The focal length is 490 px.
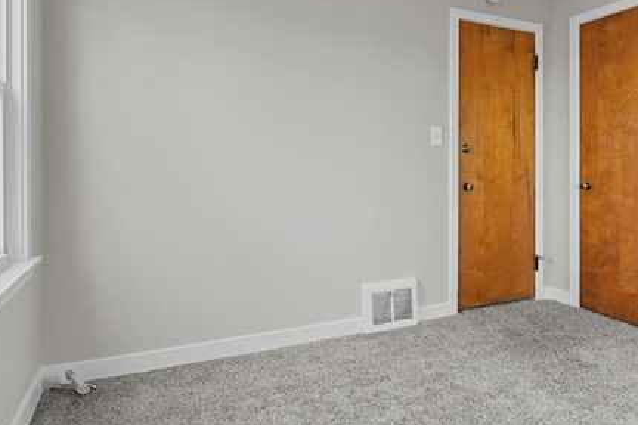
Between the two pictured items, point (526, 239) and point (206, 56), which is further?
point (526, 239)

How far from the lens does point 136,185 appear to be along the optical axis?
257 cm

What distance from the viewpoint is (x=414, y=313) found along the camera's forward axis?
3222 millimetres

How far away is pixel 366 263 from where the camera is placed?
3133 millimetres

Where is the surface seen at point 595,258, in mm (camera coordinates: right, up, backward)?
(1951, -328, -3320)

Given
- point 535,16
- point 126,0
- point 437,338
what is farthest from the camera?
point 535,16

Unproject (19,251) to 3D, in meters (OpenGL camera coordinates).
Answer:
(-1.19, -0.16, -2.07)

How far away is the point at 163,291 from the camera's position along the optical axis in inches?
104

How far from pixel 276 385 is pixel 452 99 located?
7.11 feet

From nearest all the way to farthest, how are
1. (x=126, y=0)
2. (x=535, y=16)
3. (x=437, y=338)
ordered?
(x=126, y=0), (x=437, y=338), (x=535, y=16)

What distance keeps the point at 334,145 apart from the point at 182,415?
1666 millimetres

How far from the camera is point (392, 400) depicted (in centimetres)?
218

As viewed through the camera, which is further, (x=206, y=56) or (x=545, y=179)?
(x=545, y=179)

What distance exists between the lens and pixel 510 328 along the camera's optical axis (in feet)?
10.1

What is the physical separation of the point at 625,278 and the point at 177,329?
9.22 ft

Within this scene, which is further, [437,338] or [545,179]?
[545,179]

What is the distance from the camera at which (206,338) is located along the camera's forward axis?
2741 millimetres

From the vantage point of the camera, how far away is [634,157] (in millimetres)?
3012

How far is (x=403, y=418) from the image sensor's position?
2023 mm

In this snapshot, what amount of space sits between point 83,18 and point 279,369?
199 centimetres

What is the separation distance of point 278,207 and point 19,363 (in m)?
1.40

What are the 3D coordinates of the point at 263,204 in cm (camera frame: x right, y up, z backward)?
(-31, 5, -283)

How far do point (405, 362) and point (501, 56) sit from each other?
230cm
